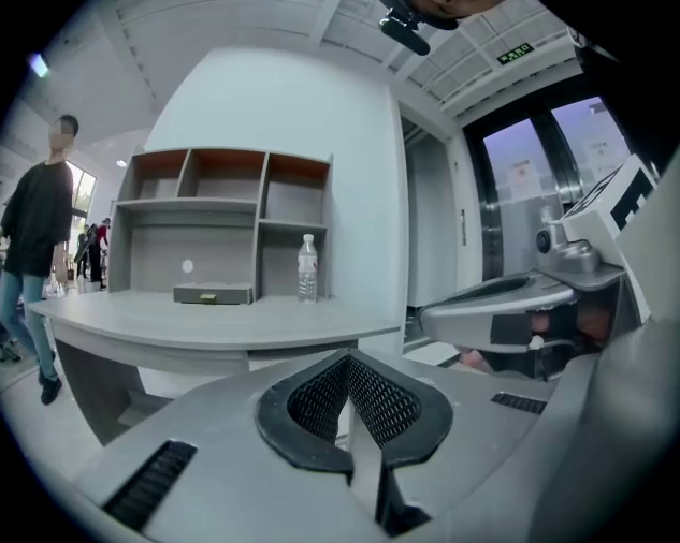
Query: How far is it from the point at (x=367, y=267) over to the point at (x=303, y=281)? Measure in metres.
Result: It comes to 0.402 m.
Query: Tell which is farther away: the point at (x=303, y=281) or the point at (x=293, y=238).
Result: The point at (x=293, y=238) is further.
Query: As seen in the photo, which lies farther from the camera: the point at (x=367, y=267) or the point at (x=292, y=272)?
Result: Farther: the point at (x=367, y=267)
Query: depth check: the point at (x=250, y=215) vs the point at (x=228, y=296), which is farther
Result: Farther: the point at (x=250, y=215)
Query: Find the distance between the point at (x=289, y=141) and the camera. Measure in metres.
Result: Close to 0.633 m.
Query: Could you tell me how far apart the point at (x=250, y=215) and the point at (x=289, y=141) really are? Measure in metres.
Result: Looks like 0.418 m.
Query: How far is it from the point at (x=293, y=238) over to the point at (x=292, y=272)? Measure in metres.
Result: Looks like 0.138 m.
